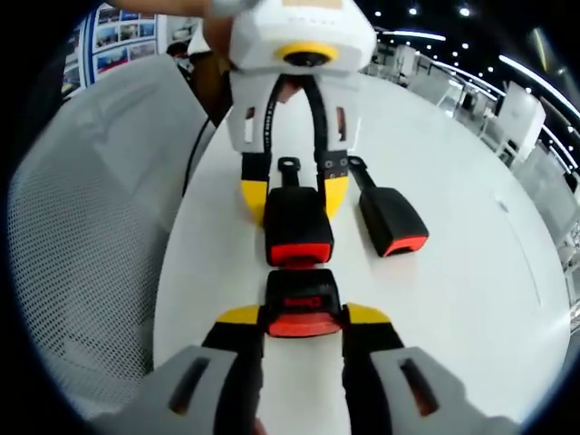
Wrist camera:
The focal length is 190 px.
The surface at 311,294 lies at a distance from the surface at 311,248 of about 3.2 centimetres.
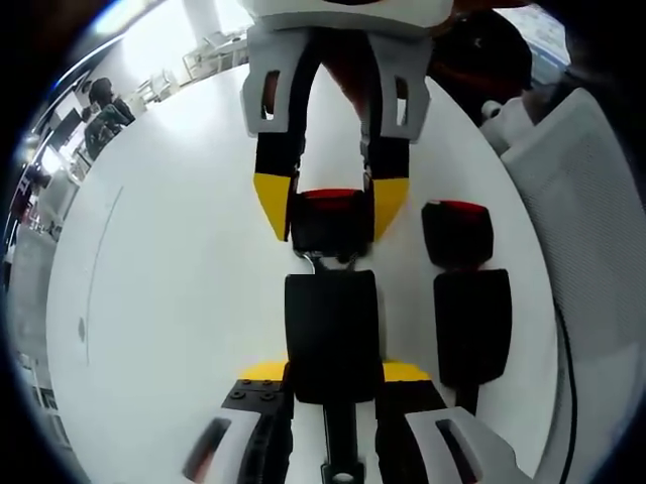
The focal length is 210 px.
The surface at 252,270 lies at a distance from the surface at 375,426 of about 14.1 centimetres.
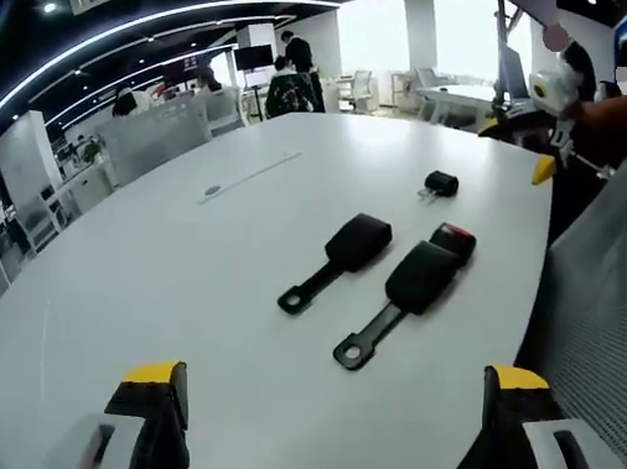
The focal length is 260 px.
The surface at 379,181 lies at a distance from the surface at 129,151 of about 106.3 centimetres.
